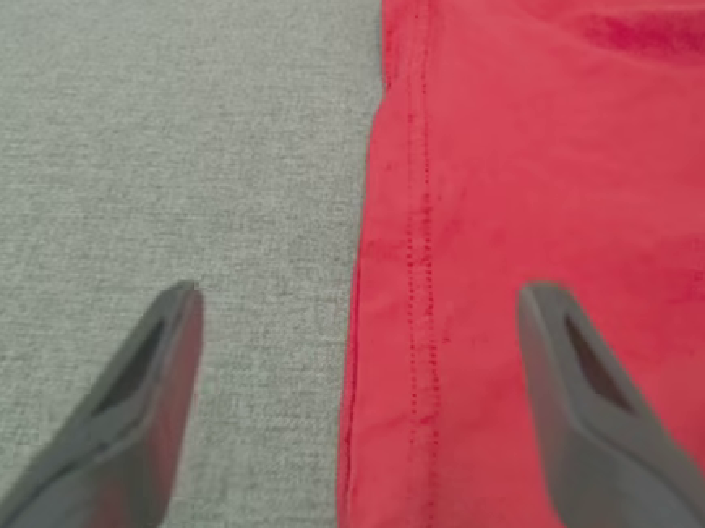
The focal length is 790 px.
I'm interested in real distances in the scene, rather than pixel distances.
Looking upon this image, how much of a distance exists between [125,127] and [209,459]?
0.409ft

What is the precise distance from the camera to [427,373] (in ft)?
0.573

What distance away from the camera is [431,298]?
0.627 ft

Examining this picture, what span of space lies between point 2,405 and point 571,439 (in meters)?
0.136

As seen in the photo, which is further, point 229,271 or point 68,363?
point 229,271

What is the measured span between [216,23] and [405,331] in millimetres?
175

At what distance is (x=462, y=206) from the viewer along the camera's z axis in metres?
0.215

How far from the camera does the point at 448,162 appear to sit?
8.93 inches

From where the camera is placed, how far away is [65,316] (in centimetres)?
18.9

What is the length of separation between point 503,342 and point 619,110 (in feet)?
0.353

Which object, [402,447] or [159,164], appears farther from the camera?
[159,164]

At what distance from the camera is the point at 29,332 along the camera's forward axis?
185mm

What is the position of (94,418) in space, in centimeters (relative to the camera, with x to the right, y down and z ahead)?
(-2.8, 1.7, 8.3)

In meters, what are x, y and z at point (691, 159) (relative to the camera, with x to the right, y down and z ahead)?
(0.102, -0.032, 0.234)

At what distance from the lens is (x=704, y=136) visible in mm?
240

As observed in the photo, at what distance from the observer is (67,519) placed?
0.240ft

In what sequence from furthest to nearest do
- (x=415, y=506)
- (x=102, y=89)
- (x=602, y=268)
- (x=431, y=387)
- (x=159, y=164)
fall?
(x=102, y=89) > (x=159, y=164) > (x=602, y=268) > (x=431, y=387) > (x=415, y=506)

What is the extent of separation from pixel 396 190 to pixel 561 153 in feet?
0.180

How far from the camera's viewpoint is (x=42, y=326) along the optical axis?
18.6 centimetres

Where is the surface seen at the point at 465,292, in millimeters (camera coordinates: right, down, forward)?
(28, 7, 193)

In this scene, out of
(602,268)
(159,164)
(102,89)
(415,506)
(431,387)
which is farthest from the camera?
(102,89)

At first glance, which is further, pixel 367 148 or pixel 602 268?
pixel 367 148
